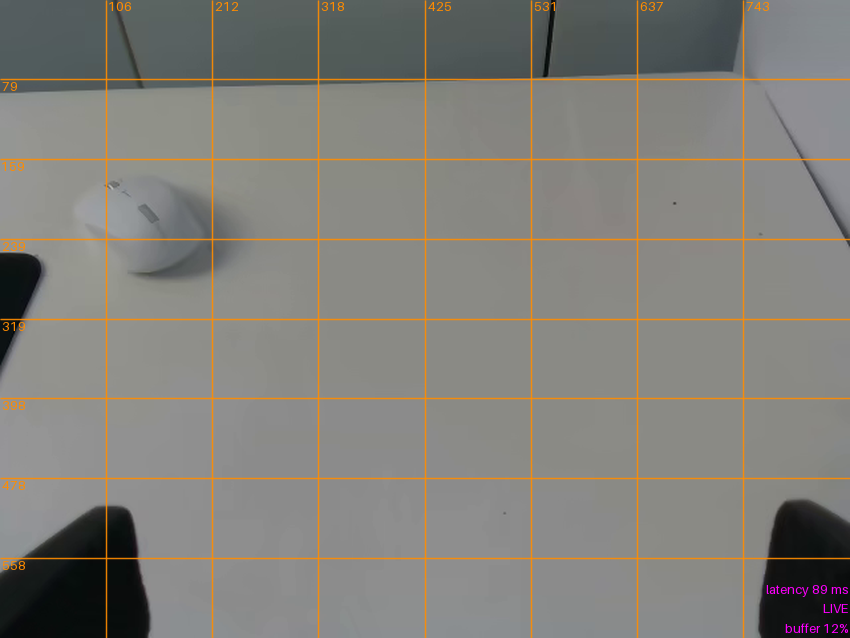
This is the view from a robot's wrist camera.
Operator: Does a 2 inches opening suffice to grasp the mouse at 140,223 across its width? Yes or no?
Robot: no
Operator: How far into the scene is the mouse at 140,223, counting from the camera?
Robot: 19 inches
